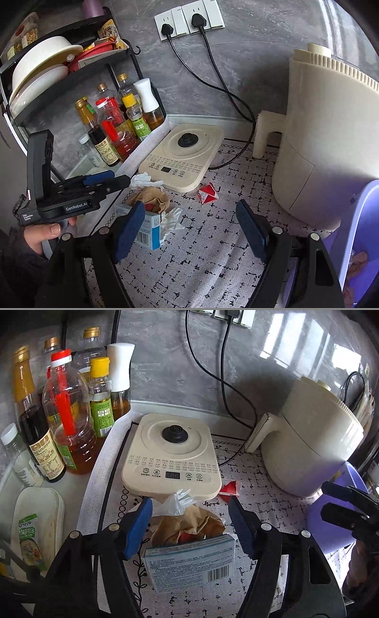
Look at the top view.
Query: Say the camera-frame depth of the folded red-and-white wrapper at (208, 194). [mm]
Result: approx. 290 millimetres
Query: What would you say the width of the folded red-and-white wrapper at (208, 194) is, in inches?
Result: approx. 1.4 inches
